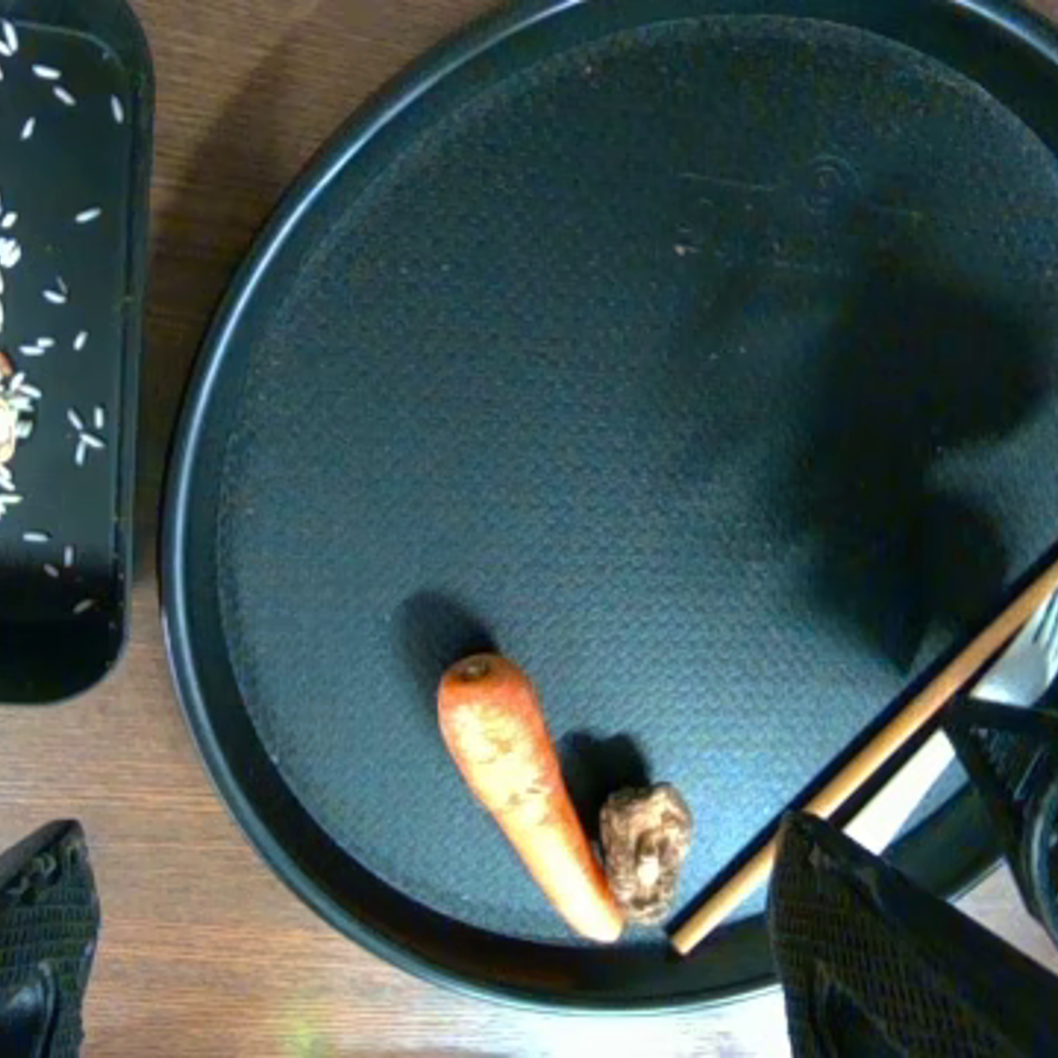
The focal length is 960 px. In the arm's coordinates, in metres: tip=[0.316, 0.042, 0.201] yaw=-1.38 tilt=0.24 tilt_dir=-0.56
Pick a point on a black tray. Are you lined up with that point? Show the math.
Black tray: pixel (715, 336)
Spot straight below the gripper: (328, 451)
Error right in the picture ≈ 0.123 m
Error up in the picture ≈ 0.033 m
Picture right, in the arm's axes = (cos(yaw), sin(yaw)) = (cos(-1.38), sin(-1.38)) = (0.190, -0.982)
Picture up, in the arm's axes = (-sin(yaw), cos(yaw)) = (0.982, 0.190)
Move = error right × picture right + error up × picture up = 0.123 × (0.190, -0.982) + 0.033 × (0.982, 0.190) = (0.056, -0.115) m
Goal = tip + move = (0.316, 0.042) + (0.056, -0.115) = (0.372, -0.073) m
Distance to move = √(0.056² + (-0.115)²) = 0.128 m
Lined up (within 0.02 m)? 0.128 ≥ 0.02, so no
